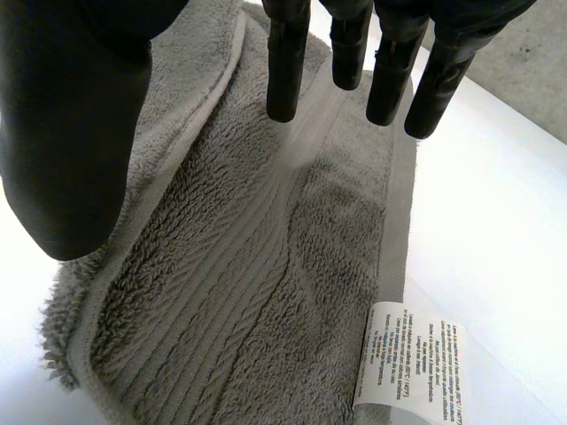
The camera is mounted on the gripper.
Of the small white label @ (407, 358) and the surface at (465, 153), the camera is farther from the surface at (465, 153).
